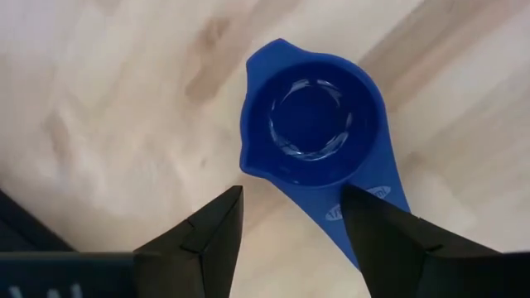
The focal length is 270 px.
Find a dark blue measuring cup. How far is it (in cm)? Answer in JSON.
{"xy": [315, 135], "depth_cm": 11.8}
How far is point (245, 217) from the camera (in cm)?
14.1
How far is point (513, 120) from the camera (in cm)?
11.0
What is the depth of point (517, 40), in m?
0.10
